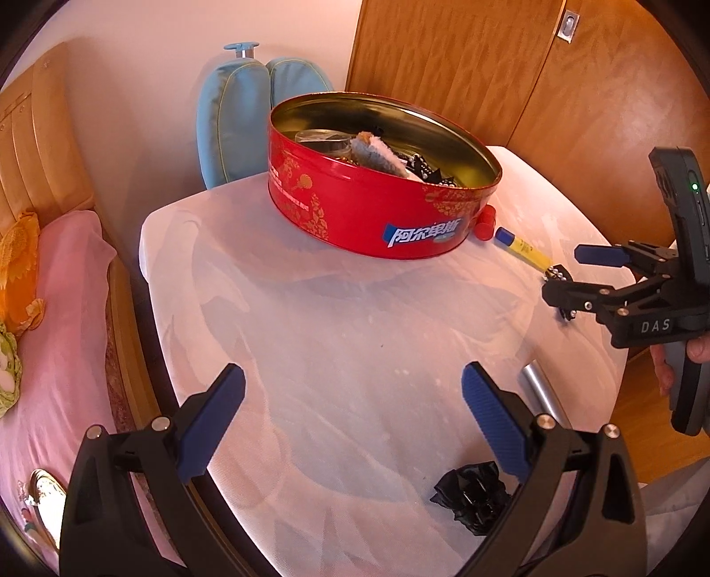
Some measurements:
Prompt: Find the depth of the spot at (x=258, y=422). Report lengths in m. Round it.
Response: 0.15 m

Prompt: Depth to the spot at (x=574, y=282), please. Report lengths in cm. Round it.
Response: 13 cm

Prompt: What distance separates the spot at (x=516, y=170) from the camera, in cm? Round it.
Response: 49 cm

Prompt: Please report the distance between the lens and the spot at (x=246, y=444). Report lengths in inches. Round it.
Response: 6 in

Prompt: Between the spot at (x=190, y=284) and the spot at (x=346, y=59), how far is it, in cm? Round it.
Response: 114 cm

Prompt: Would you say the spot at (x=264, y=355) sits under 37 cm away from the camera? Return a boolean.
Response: true

